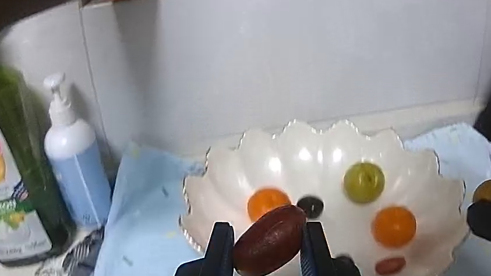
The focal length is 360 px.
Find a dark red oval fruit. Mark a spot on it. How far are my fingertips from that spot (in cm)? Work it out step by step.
Where the fingertips would meet: pixel (266, 234), depth ~ 13.1 cm
Dark red oval fruit: pixel (272, 240), depth ~ 11.7 cm
Ahead = object depth - fingertip depth = 11.7 - 13.1 = -1.4 cm
Right of the fingertips ~ 0.2 cm
Down from the fingertips ~ -0.1 cm
Straight-line distance = sqrt(ahead**2 + right**2 + down**2) = sqrt((-1.4)**2 + 0.2**2 + (-0.1)**2) = 1.4 cm
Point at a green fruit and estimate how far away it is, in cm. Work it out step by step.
Pixel: (363, 183)
Edge pixels: (364, 162), (364, 203)
Span in the image = 203 - 162 = 41 px
True span ~ 4.7 cm
Depth = focal length * true span / span in the image = 360 * 4.7 / 41 = 41.3 cm
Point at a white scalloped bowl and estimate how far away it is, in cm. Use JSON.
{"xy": [301, 162], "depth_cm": 44.8}
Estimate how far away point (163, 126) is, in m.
0.426
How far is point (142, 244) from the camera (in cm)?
36.3
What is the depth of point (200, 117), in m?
0.435
